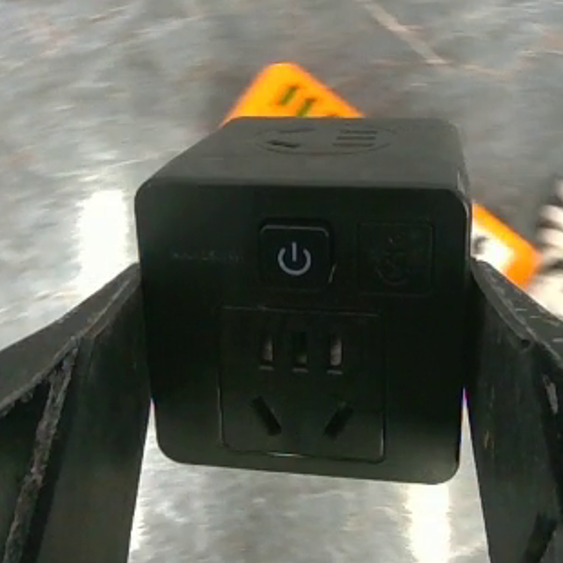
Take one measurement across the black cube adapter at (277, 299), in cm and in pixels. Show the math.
Physical size ≈ 5.7 cm
Edge pixels: (145, 298), (464, 301)
Size in the image = √((464 − 145)² + (301 − 298)²) = 319 px
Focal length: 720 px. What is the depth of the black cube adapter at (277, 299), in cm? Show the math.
Depth = focal length × physical size ÷ size in the image = 720 × 5.7 ÷ 319 = 12.9 cm
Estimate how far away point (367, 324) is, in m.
0.125
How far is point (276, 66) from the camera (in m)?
0.320
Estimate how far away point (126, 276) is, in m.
0.135
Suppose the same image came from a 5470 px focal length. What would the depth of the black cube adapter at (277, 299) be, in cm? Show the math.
Depth = focal length × physical size ÷ size in the image = 5470 × 5.7 ÷ 319 = 97.7 cm
